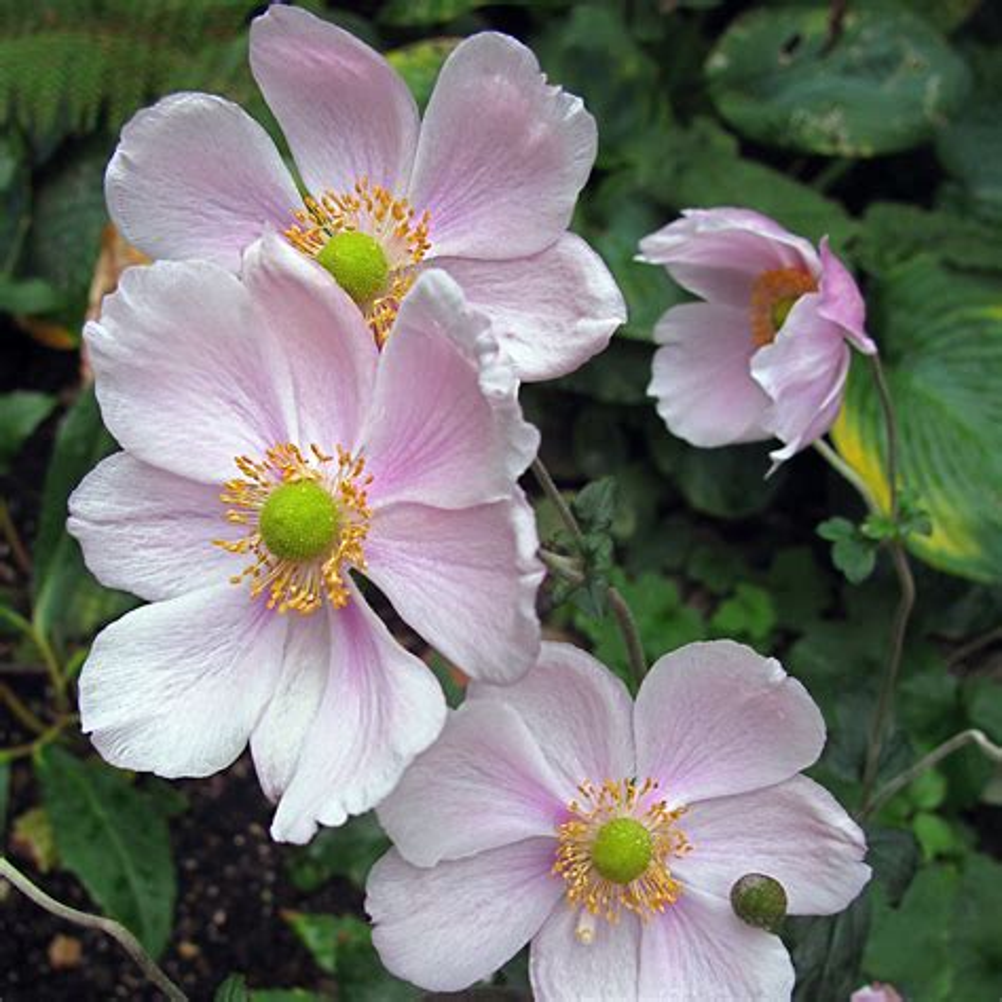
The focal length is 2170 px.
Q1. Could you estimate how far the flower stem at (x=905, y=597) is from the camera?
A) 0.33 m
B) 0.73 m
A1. A

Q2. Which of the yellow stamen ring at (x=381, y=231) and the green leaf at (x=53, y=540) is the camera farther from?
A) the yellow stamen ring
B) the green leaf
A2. B

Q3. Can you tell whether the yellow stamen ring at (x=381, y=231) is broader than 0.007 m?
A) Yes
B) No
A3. A

